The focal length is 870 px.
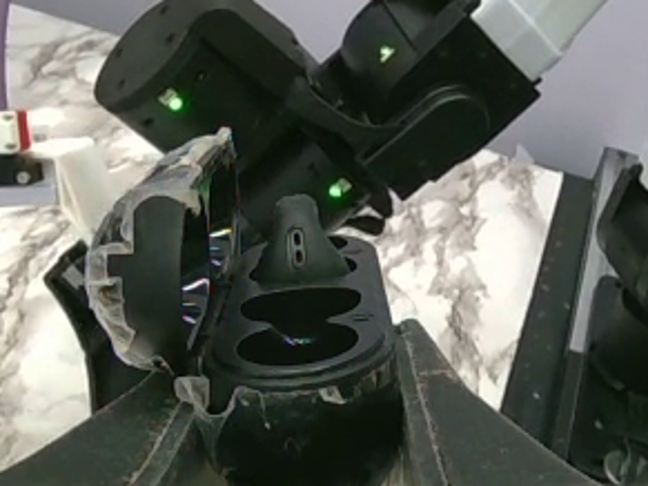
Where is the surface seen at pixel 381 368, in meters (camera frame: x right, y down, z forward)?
(0.008, 0.017, 0.117)

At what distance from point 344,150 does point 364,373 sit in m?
0.270

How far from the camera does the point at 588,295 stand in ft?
2.119

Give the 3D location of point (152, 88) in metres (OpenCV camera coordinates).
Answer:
(-0.066, -0.060, 0.339)

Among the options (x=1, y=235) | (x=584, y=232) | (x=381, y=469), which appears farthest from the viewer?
(x=584, y=232)

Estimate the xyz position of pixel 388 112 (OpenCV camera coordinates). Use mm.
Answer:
(27, -54, 363)

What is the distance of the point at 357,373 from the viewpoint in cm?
11.4

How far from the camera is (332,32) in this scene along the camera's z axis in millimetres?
849

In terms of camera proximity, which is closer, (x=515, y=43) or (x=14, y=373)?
(x=515, y=43)

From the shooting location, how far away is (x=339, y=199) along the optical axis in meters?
0.388

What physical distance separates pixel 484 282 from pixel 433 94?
30.6cm

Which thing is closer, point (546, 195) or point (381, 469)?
point (381, 469)

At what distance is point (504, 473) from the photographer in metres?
0.083

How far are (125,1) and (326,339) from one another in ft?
2.799

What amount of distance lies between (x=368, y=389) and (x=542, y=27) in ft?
0.916

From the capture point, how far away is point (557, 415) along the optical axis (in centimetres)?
54.7

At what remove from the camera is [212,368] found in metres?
0.115

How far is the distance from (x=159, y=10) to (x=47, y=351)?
0.249 m

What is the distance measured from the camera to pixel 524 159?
82.8cm

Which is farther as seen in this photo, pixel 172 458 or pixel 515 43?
pixel 515 43

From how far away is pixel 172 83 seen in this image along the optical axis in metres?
0.341

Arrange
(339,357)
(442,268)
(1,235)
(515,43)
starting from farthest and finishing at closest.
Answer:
(442,268) > (1,235) > (515,43) > (339,357)

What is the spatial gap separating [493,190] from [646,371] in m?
0.247
